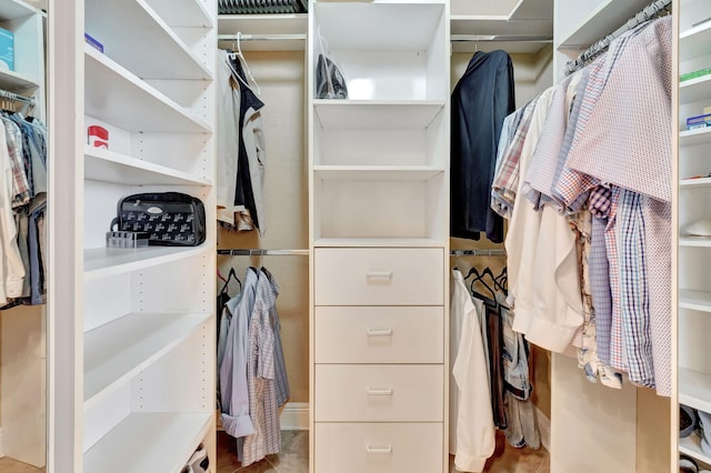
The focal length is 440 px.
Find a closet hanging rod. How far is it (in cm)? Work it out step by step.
Pixel: (498, 38)
Edge pixels: (450, 38), (552, 39)
Span in the image = sqrt((552 - 450)^2 + (39 - 38)^2) = 102 px
True span: about 41.5 cm
Distance = focal length * true span / span in the image = 440 * 41.5 / 102 = 179.0 cm
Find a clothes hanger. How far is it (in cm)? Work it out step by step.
Pixel: (243, 64)
Edge pixels: (237, 32), (258, 94)
Span in the image = sqrt((258 - 237)^2 + (94 - 32)^2) = 65 px
True span: about 26.3 cm
Distance = focal length * true span / span in the image = 440 * 26.3 / 65 = 178.0 cm
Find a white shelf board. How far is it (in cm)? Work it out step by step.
Pixel: (378, 242)
Edge pixels: (313, 242), (444, 242)
Span in the image = 444 - 313 = 131 px
True span: about 49.1 cm
Distance = focal length * true span / span in the image = 440 * 49.1 / 131 = 164.9 cm
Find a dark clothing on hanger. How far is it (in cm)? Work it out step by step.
Pixel: (478, 143)
Edge pixels: (469, 237), (489, 52)
Span in the image = sqrt((489 - 469)^2 + (237 - 52)^2) = 186 px
True span: about 69.7 cm
Distance = focal length * true span / span in the image = 440 * 69.7 / 186 = 164.9 cm
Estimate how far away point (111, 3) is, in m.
1.066
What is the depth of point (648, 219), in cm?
106.7
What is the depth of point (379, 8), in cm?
164.1
